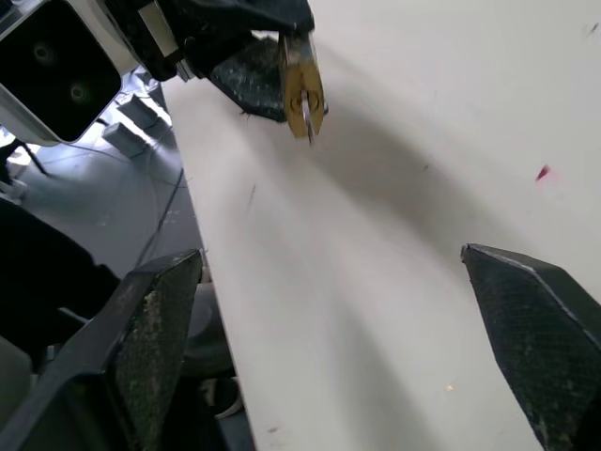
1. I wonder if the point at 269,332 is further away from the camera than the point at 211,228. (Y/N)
N.
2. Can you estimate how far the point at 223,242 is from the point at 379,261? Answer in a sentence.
The 3D distance between the point at 379,261 and the point at 223,242 comes to 4.1 inches.
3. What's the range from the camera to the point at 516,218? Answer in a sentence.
Seen from the camera, the point at 516,218 lies at a depth of 6.2 inches.
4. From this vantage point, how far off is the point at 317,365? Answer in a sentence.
The scene depth at the point at 317,365 is 6.6 inches.
